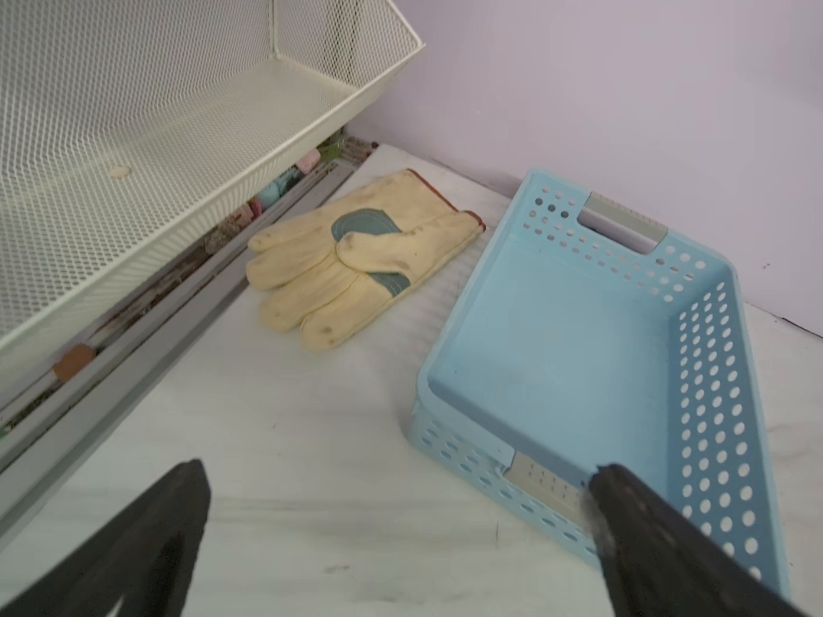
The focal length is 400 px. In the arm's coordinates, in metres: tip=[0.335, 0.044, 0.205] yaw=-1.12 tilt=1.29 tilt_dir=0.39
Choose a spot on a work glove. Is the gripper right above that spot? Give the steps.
Work glove: pixel (355, 261)
Spot straight below the gripper: (327, 613)
Offset right in the picture ≈ -0.010 m (measured parallel to the ground, though from here the point appears right of the landing spot)
Offset up in the picture ≈ 0.237 m
Picture right, in the arm's axes = (cos(yaw), sin(yaw)) = (cos(-1.12), sin(-1.12)) = (0.436, -0.900)
Picture up, in the arm's axes = (-sin(yaw), cos(yaw)) = (0.900, 0.436)
Move = offset right · picture right + offset up · picture up = -0.010 · (0.436, -0.900) + 0.237 · (0.900, 0.436) = (0.209, 0.112) m
Goal = tip + move = (0.335, 0.044) + (0.209, 0.112) = (0.544, 0.156) m
Length of the move = √(0.209² + 0.112²) = 0.237 m
Lined up (within 0.02 m)? 0.237 ≥ 0.02, so no
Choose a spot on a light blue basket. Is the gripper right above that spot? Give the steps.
Light blue basket: pixel (571, 353)
Spot straight below the gripper: (327, 613)
Offset right in the picture ≈ 0.203 m
Offset up in the picture ≈ 0.184 m
Picture right, in the arm's axes = (cos(yaw), sin(yaw)) = (cos(-1.12), sin(-1.12)) = (0.436, -0.900)
Picture up, in the arm's axes = (-sin(yaw), cos(yaw)) = (0.900, 0.436)
Move = offset right · picture right + offset up · picture up = 0.203 · (0.436, -0.900) + 0.184 · (0.900, 0.436) = (0.254, -0.102) m
Goal = tip + move = (0.335, 0.044) + (0.254, -0.102) = (0.589, -0.058) m
Length of the move = √(0.254² + (-0.102)²) = 0.274 m
Lined up (within 0.02 m)? 0.274 ≥ 0.02, so no
